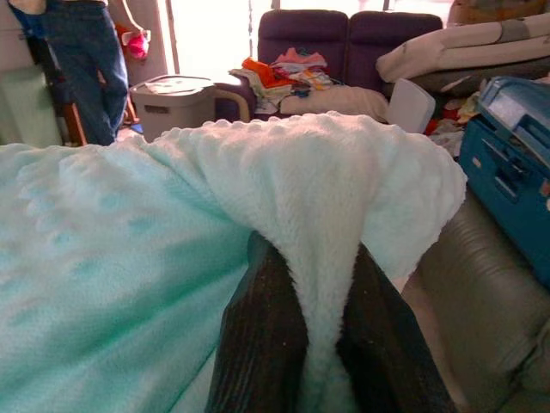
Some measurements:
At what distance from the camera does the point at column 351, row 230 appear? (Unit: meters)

0.07

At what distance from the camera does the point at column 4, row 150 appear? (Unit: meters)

0.16

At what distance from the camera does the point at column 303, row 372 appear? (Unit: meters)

0.06

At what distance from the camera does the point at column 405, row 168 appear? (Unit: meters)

0.12

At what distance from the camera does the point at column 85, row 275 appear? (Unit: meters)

0.09

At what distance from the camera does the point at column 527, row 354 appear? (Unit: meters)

0.65

